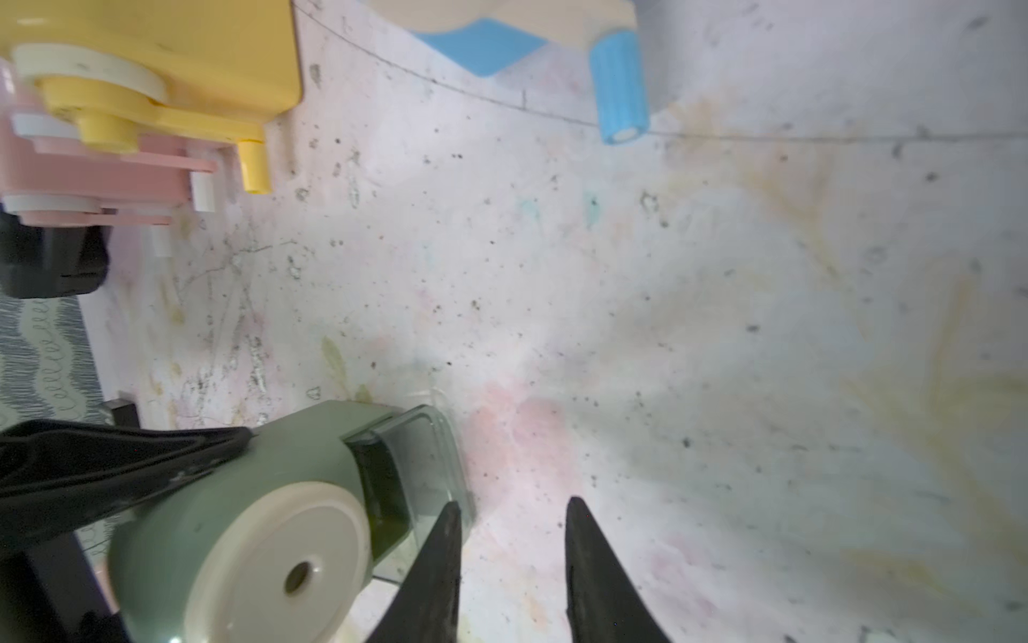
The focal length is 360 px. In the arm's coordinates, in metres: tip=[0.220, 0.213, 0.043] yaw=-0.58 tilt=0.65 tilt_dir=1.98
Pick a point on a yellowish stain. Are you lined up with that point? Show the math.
Yellowish stain: pixel (330, 351)
Going straight down, the gripper lands at: (561, 464)
Error right in the picture ≈ -0.129 m
Error up in the picture ≈ 0.021 m
Picture right, in the arm's axes = (cos(yaw), sin(yaw)) = (cos(-0.58), sin(-0.58)) = (0.836, -0.548)
Picture up, in the arm's axes = (-sin(yaw), cos(yaw)) = (0.548, 0.836)
Move = error right · picture right + error up · picture up = -0.129 · (0.836, -0.548) + 0.021 · (0.548, 0.836) = (-0.096, 0.088) m
Target = tip + move = (0.220, 0.213) + (-0.096, 0.088) = (0.124, 0.301) m
Distance to move = √((-0.096)² + 0.088²) = 0.130 m
Lined up (within 0.02 m)? 0.130 ≥ 0.02, so no
